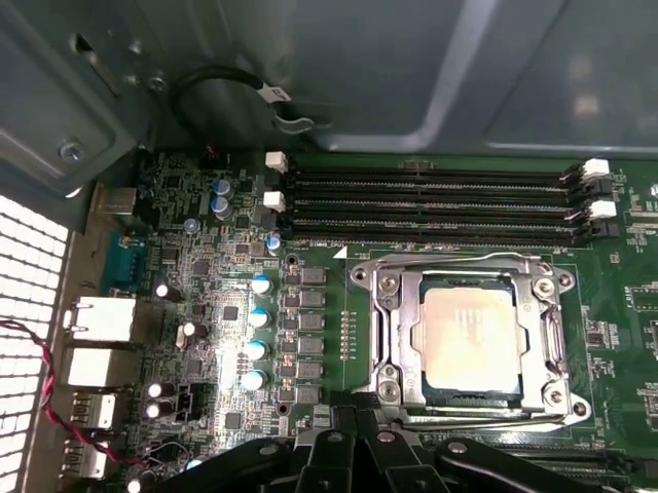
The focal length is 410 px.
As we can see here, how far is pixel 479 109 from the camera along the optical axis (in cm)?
17.2

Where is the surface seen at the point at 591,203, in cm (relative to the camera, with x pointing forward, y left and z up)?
(18.1, -11.8, 2.2)

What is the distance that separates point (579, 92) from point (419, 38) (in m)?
0.07

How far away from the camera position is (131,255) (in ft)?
0.62

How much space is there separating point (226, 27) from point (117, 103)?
4.6 cm

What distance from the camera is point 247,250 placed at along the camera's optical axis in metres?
0.19

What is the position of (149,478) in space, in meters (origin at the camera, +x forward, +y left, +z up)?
(0.165, 0.074, -0.093)

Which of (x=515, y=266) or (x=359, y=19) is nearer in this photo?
(x=359, y=19)

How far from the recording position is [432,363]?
171 mm

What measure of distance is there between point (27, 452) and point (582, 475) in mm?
210

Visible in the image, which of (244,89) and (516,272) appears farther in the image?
(516,272)

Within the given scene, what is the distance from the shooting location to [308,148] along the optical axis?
207 millimetres

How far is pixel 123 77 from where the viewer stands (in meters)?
0.14

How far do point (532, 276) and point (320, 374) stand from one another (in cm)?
10.4

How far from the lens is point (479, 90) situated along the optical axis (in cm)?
16.0

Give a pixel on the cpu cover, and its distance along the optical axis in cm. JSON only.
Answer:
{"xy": [396, 329], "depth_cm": 17.6}

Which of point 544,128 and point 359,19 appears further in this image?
point 544,128

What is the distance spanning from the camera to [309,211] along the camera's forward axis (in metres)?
0.20

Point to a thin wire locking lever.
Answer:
[452,260]
